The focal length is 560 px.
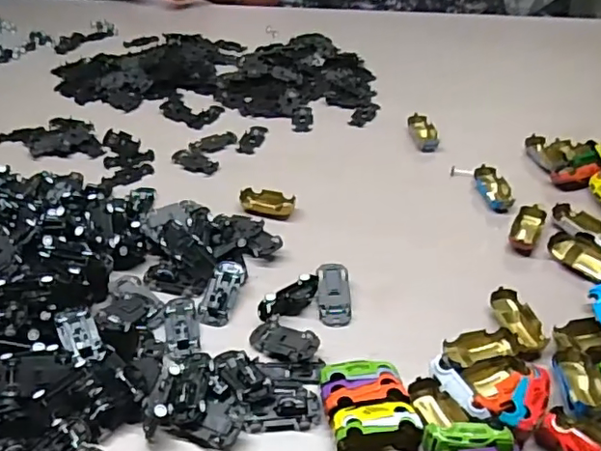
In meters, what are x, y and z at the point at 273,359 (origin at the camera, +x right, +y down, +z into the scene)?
(-0.024, 0.117, 0.485)

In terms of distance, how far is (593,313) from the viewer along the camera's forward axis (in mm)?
513

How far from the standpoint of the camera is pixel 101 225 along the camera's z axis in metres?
0.56

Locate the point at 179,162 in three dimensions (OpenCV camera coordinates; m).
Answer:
(-0.155, -0.080, 0.716)

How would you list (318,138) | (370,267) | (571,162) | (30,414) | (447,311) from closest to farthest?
1. (30,414)
2. (447,311)
3. (370,267)
4. (571,162)
5. (318,138)

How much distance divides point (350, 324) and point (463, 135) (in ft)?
1.17

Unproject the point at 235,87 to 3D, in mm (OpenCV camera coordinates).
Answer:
(-99, -209, 858)

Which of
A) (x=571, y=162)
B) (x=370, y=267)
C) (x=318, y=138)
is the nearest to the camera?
(x=370, y=267)

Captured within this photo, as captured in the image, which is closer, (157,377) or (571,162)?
(157,377)

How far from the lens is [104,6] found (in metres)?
1.18

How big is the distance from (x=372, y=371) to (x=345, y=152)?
0.37 metres

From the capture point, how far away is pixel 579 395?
456 mm

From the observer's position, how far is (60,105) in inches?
33.22

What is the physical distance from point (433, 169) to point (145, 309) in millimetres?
395

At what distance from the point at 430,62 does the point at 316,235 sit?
0.47 meters

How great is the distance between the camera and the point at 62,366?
43.7 centimetres

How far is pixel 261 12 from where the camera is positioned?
1.11 meters

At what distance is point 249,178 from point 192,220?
131mm

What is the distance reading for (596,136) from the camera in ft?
2.38

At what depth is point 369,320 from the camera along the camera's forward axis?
52.1 cm

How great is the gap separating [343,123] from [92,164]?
0.34m

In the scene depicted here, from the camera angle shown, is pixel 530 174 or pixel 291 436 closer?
pixel 291 436

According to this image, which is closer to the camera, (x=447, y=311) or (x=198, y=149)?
(x=447, y=311)
